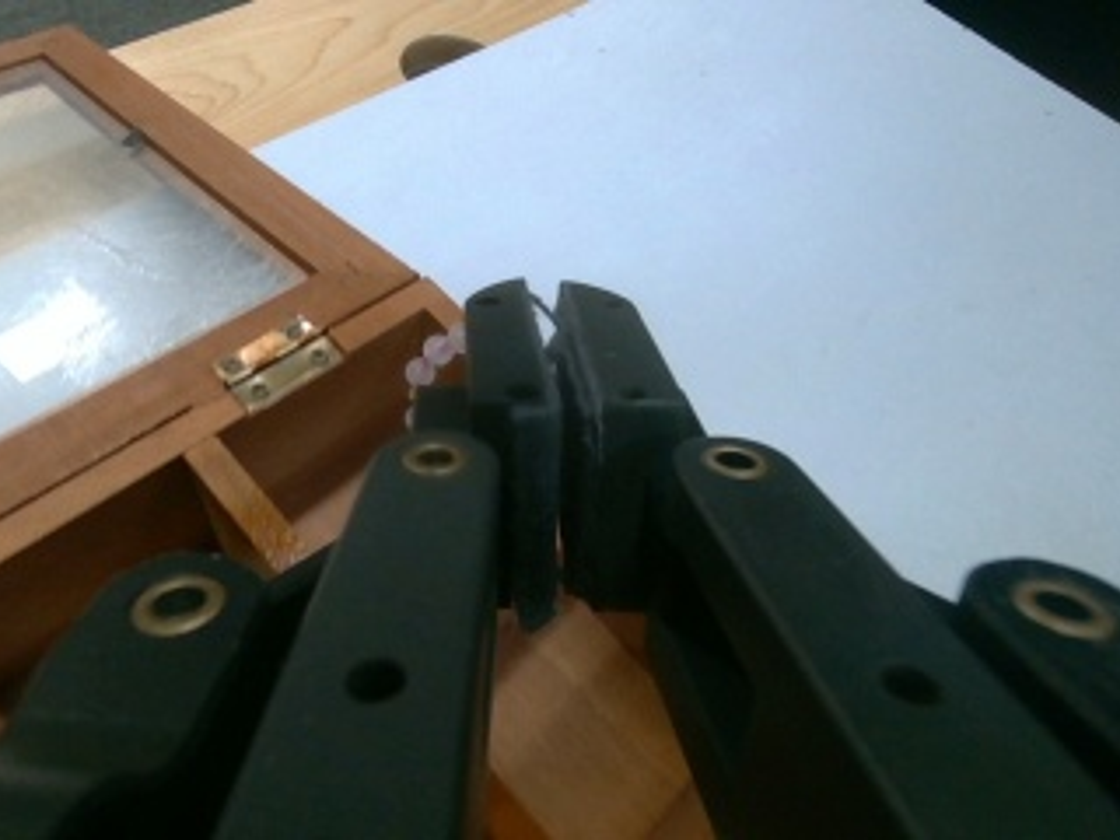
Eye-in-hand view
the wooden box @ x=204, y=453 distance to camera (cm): 15
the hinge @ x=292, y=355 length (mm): 24
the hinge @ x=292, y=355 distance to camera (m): 0.17
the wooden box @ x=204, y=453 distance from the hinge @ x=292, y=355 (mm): 30
